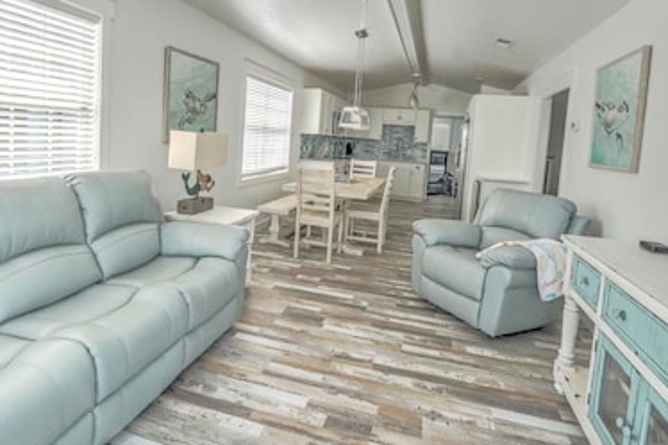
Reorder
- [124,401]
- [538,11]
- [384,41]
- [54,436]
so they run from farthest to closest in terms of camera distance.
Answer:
[384,41] > [538,11] > [124,401] > [54,436]

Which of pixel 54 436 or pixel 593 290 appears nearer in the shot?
pixel 54 436

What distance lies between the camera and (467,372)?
2460mm

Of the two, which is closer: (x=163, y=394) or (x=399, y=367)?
(x=163, y=394)

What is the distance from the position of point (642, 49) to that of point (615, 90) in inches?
15.3

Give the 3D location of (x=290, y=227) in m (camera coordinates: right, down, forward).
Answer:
(-0.64, -0.01, 5.42)

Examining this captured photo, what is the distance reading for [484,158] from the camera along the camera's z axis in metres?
5.05

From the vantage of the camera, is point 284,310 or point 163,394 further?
point 284,310

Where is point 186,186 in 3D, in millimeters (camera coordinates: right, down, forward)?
(-1258, -343, 3169)

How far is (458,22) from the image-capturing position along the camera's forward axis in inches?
141

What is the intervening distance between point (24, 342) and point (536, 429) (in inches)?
90.4

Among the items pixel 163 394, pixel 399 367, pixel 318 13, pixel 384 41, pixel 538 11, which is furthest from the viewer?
pixel 384 41

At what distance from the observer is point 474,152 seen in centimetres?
515

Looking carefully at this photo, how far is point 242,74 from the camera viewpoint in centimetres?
427

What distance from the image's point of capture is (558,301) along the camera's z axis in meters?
3.01

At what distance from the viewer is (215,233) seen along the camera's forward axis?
254 centimetres

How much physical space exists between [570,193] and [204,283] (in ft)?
10.6

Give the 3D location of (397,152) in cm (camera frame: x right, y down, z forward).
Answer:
(136, -166, 840)

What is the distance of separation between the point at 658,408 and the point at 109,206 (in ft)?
8.62

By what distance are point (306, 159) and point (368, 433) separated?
5390mm

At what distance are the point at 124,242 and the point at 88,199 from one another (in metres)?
0.32

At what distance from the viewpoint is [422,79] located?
7.37 metres

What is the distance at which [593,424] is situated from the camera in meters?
1.89
